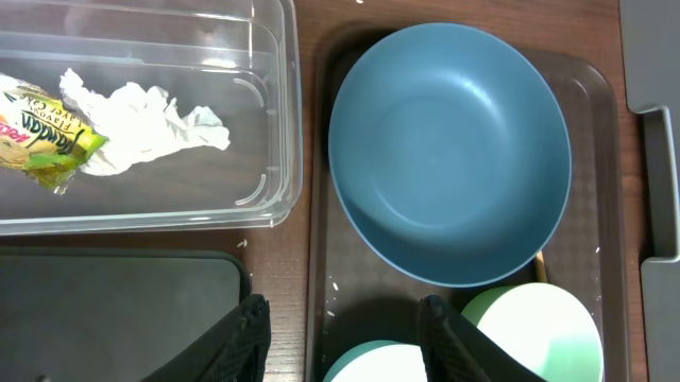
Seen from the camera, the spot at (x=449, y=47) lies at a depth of 29.4 cm.
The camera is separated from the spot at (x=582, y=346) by 28.1 cm.
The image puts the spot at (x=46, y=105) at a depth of 21.2 cm.
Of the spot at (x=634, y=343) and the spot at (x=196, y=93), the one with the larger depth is the spot at (x=634, y=343).
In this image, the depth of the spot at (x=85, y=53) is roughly 25.5 cm.
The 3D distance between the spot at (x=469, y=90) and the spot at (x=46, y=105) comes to 31.9 cm.
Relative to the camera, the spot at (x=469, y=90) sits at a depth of 31.4 cm.
